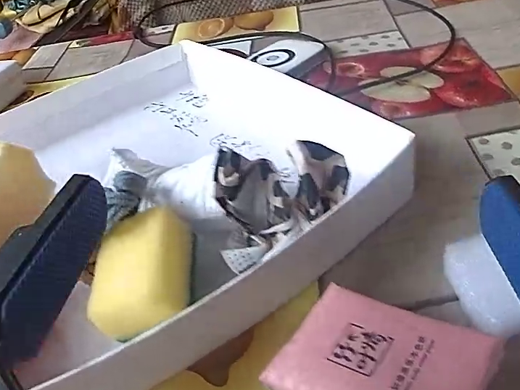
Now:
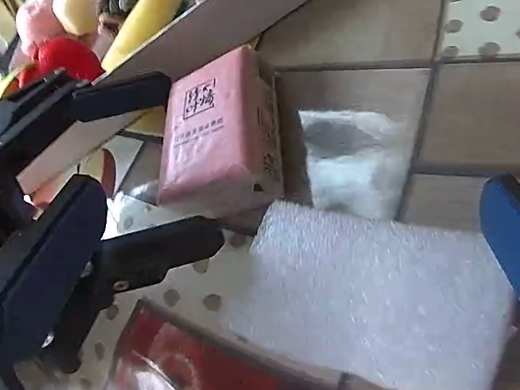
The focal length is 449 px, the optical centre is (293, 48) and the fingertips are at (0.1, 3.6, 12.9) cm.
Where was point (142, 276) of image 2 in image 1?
out of view
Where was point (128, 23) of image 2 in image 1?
[134, 257]
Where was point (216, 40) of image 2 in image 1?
[282, 285]
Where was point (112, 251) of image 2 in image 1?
out of view
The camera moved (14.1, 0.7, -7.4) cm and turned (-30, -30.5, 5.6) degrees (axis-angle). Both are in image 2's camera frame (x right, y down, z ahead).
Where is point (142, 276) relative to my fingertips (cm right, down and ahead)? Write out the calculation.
Same point in image 1: out of view, so can't triangulate
Depth: about 12.5 cm
Right of the camera: about -4.9 cm
Down from the camera: about 7.3 cm
From the fingertips = (right, down, depth) - fingertips = (-4.9, 7.3, 12.5) - (0.1, 3.6, 12.9) = (-5.0, 3.7, -0.4) cm
Would closing now pinch that exact spot? no
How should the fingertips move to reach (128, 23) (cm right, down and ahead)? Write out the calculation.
Same point in image 1: (134, 257)
Lens distortion: large, but it has little effect on this depth
With the camera's turn undone = (134, 257) rotated by (30, 30.5, -5.6) degrees = (396, 3)
Disparity in x = 396 - 128 = 268 px
Pixels from centre = 396 - 293 = 103 px
Depth = (focal length * move right - pixels from centre * move ahead) / disparity = (449 * 14.1 - 103 * (-7.4)) / 268 = (6330.9 - (-762.2)) / 268 = 7093.1 / 268 = 26.5 cm
Right of the camera: about -10.2 cm
Down from the camera: about -1.5 cm
From the fingertips = (right, down, depth) - fingertips = (-10.2, -1.5, 26.5) - (0.1, 3.6, 12.9) = (-10.3, -5.1, 13.6) cm
Would closing now pinch that exact spot? no
